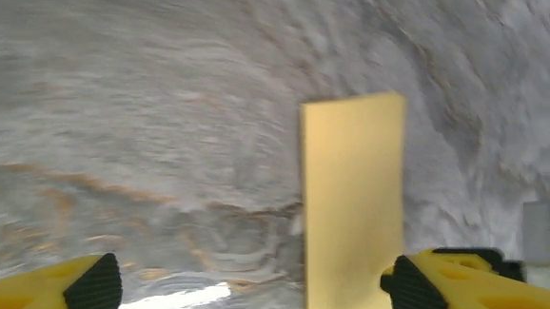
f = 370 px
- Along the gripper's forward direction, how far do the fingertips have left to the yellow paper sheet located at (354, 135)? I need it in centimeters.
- Around 14.7 centimeters.
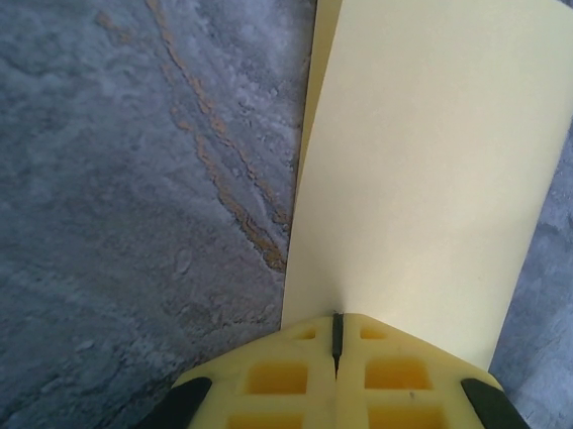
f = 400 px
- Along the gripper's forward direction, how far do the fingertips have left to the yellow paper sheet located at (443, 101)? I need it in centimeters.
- Around 3.1 centimeters.
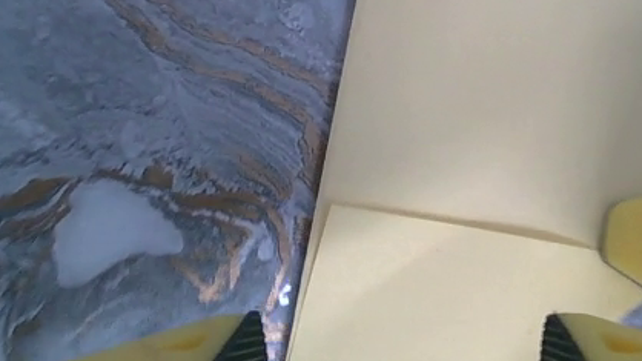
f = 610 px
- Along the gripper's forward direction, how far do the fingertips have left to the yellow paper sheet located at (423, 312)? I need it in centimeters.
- Around 4.0 centimeters.
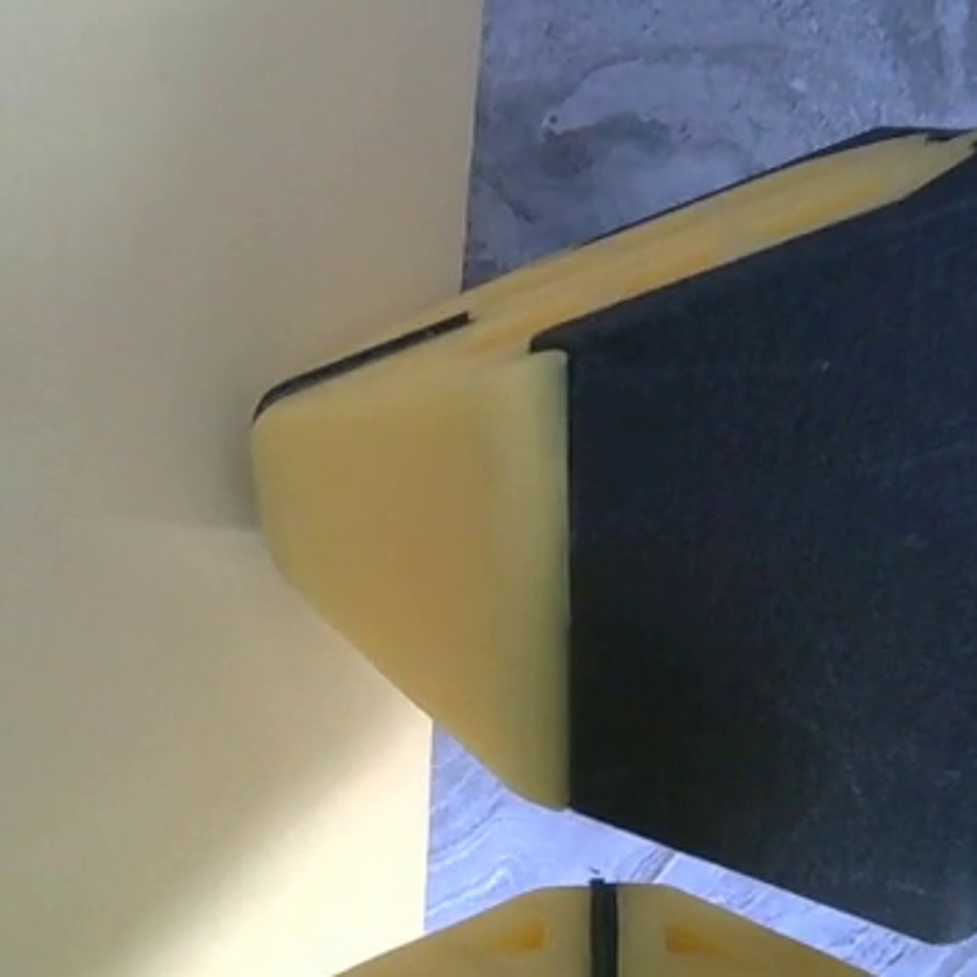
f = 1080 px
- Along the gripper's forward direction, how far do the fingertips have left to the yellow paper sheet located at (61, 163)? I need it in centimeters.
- Around 2.5 centimeters.
